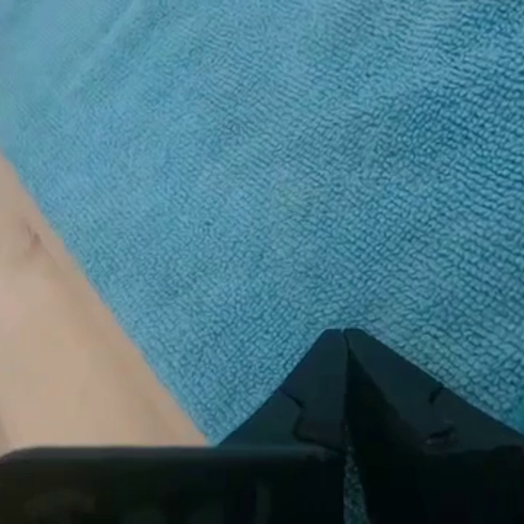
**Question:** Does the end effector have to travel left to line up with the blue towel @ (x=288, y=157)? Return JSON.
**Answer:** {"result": true}

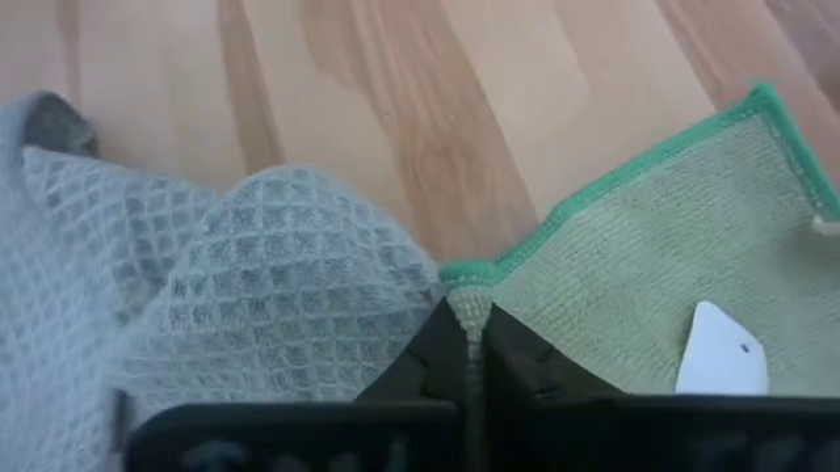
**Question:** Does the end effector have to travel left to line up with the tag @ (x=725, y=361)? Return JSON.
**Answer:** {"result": false}

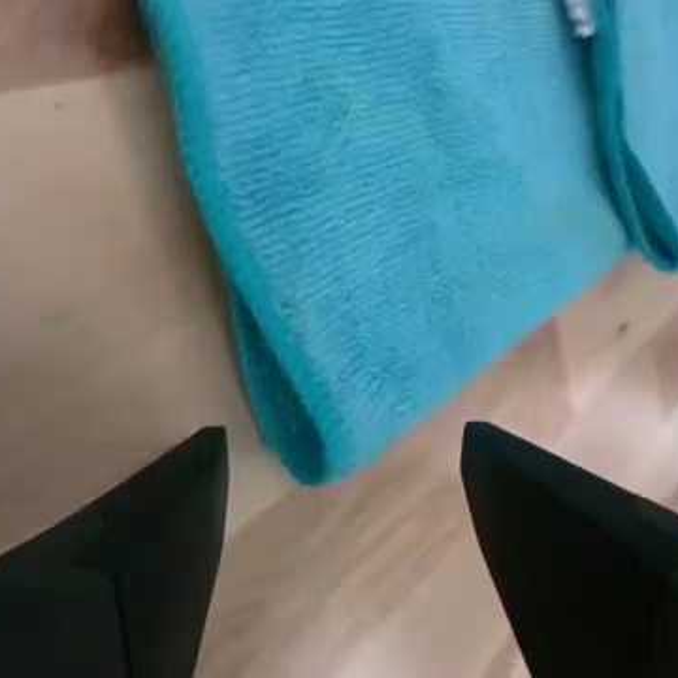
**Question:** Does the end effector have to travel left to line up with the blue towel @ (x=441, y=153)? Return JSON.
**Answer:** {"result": false}

